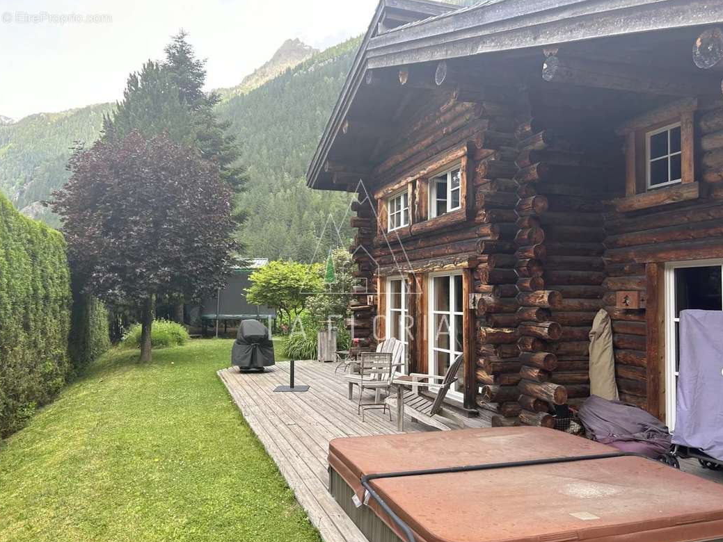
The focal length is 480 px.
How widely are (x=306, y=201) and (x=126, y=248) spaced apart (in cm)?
3261

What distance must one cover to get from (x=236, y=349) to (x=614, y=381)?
7847mm

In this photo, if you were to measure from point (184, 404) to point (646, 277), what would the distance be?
22.1ft

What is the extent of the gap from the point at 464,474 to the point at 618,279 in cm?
338

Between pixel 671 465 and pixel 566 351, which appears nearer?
pixel 671 465

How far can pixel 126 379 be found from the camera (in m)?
10.0

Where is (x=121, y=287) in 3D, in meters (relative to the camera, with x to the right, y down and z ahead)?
(-5.68, 0.39, 11.31)

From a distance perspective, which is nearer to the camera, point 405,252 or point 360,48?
point 360,48

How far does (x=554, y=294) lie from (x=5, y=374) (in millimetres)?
7064

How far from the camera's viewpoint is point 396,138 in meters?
8.77

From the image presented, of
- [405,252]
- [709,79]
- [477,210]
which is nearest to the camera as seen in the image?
[709,79]

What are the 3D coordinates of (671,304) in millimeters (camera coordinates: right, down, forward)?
(3045, 325, 4705)

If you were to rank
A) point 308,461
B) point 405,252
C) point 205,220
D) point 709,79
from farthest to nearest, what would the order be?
point 205,220
point 405,252
point 308,461
point 709,79

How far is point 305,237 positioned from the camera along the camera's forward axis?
116 feet

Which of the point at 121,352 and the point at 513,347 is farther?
the point at 121,352

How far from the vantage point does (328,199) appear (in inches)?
1760

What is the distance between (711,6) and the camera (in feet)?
8.60

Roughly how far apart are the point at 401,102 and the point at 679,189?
4873 millimetres

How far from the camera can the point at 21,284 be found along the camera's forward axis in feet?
23.7

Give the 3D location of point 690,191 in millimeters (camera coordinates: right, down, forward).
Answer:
(2925, -708, 4253)

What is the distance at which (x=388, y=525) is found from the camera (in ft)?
8.56

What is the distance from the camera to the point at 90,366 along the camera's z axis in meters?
12.0

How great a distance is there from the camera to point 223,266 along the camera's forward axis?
13239mm
